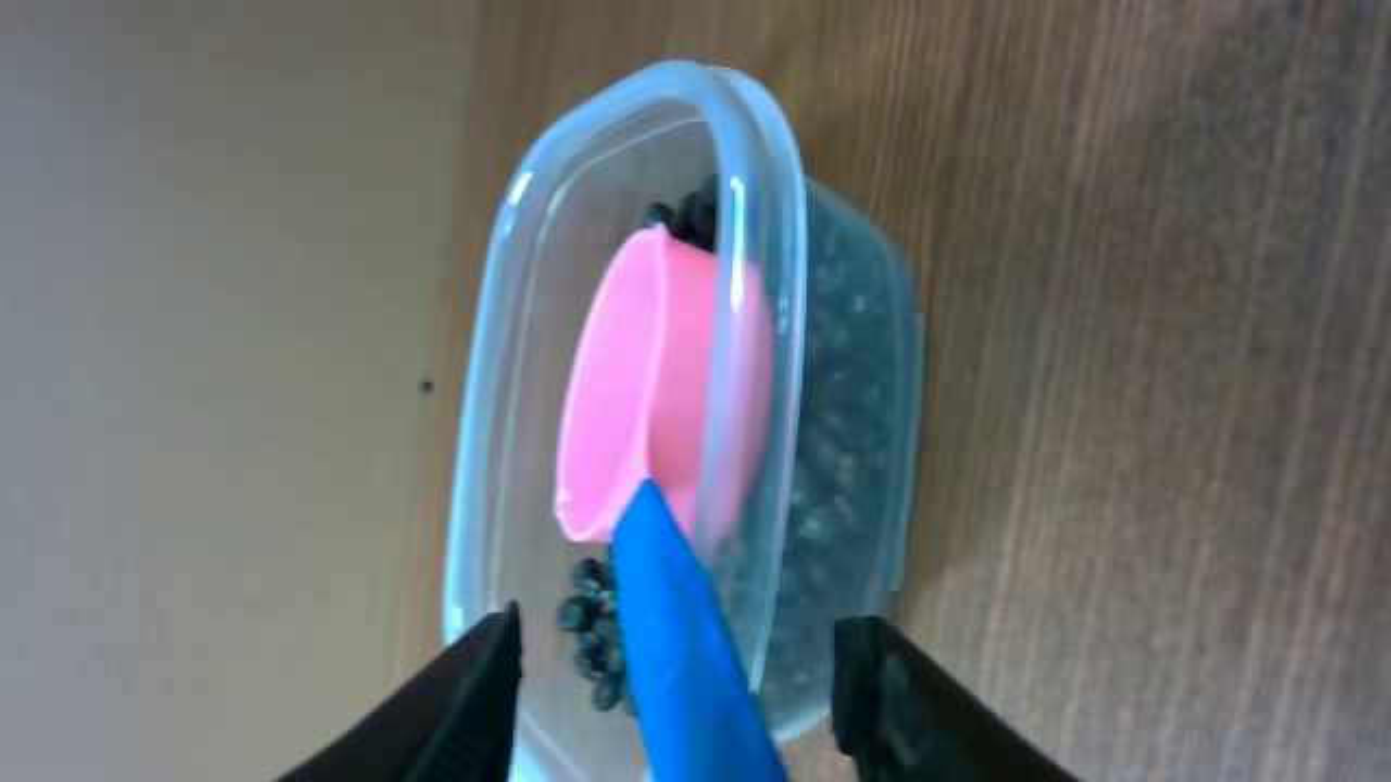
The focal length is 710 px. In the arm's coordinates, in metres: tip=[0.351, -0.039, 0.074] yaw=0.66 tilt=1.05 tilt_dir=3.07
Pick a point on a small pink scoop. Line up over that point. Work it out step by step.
Small pink scoop: at (668, 296)
Where the gripper would land: (686, 648)
Offset right in the picture ≈ -0.029 m
Offset up in the picture ≈ 0.060 m
Picture right, in the arm's axes = (cos(yaw), sin(yaw)) = (cos(0.66), sin(0.66)) = (0.790, 0.613)
Picture up, in the arm's axes = (-sin(yaw), cos(yaw)) = (-0.613, 0.790)
Move = offset right × picture right + offset up × picture up = -0.029 × (0.790, 0.613) + 0.060 × (-0.613, 0.790) = (-0.060, 0.030) m
Target = tip + move = (0.351, -0.039) + (-0.060, 0.030) = (0.291, -0.009) m
Distance to move = √((-0.060)² + 0.030²) = 0.067 m
Already lined up (within 0.02 m)? 0.067 ≥ 0.02, so no
